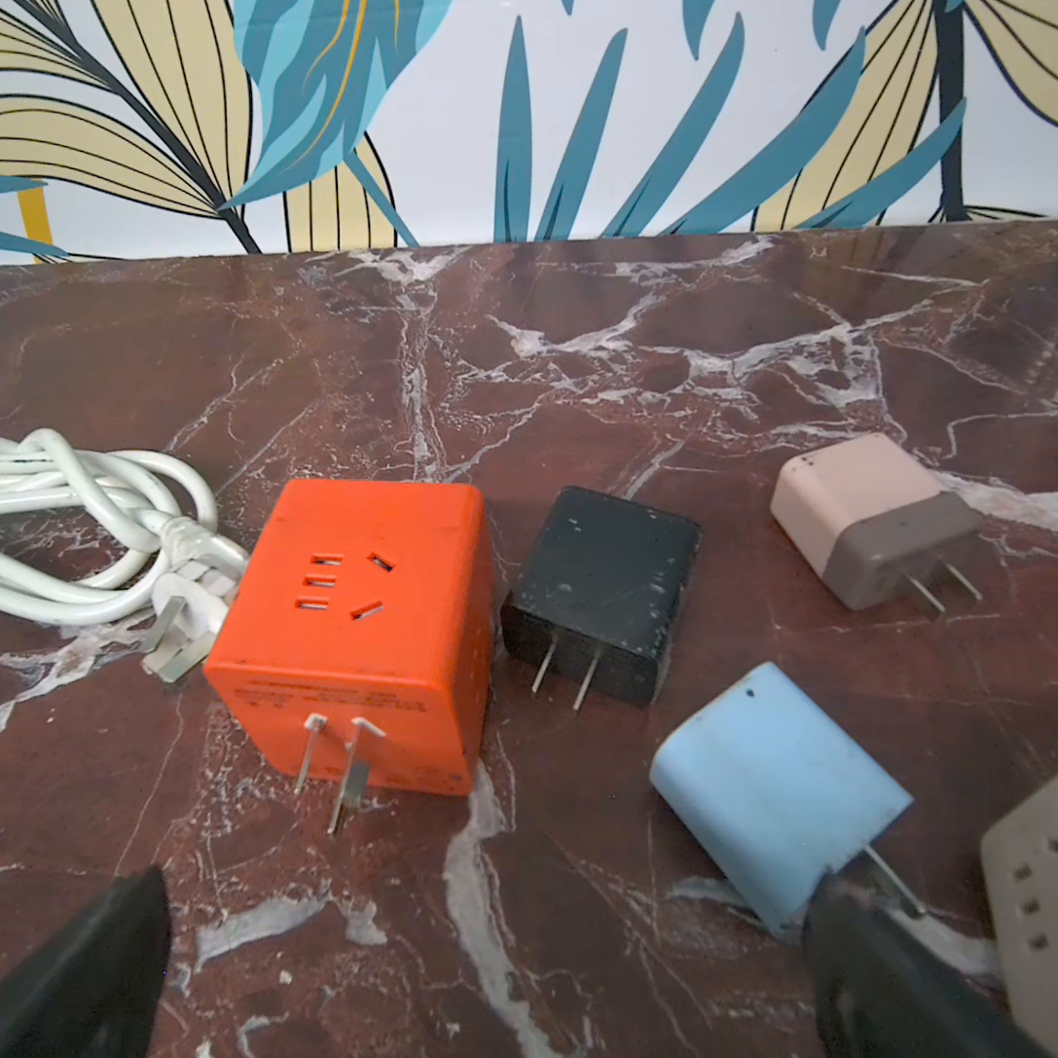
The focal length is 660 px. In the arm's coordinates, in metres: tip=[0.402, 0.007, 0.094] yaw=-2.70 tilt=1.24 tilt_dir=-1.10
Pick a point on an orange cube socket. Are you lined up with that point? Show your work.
Orange cube socket: at (356, 641)
Where the gripper would land if it went straight down: (505, 1028)
Error right in the image ≈ -0.030 m
Error up in the image ≈ 0.058 m
Image right, in the arm's axes = (cos(yaw), sin(yaw)) = (cos(-2.70), sin(-2.70)) = (-0.904, -0.427)
Image up, in the arm's axes = (-sin(yaw), cos(yaw)) = (0.427, -0.904)
Move = error right * image right + error up * image up = -0.030 * (-0.904, -0.427) + 0.058 * (0.427, -0.904) = (0.052, -0.040) m
New position = tip + move = (0.402, 0.007) + (0.052, -0.040) = (0.454, -0.033) m
Length of the move = sqrt(0.052^2 + (-0.040)^2) = 0.066 m
Lined up (within 0.02 m)? 0.066 >= 0.02, so no
